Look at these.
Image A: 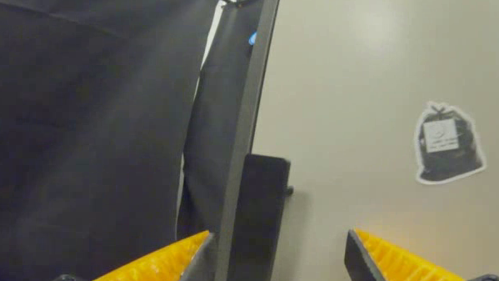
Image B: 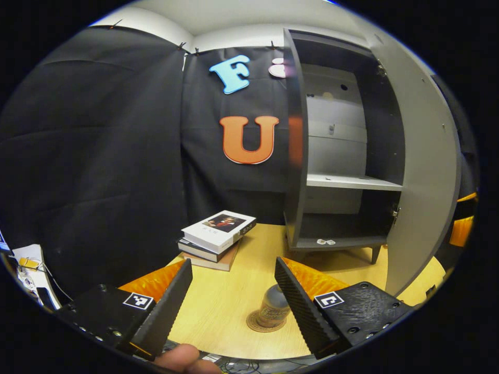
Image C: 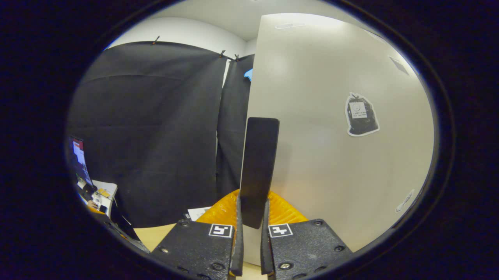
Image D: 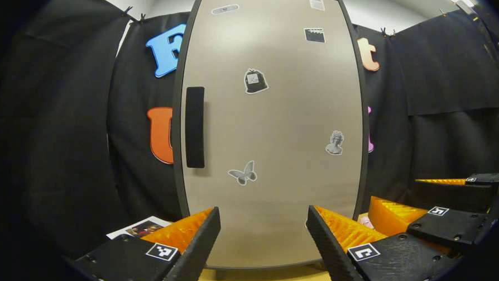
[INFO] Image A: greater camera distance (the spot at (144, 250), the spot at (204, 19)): The spot at (204, 19)
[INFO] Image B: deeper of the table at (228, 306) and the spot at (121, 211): The spot at (121, 211)
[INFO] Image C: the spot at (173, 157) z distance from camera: 0.714 m
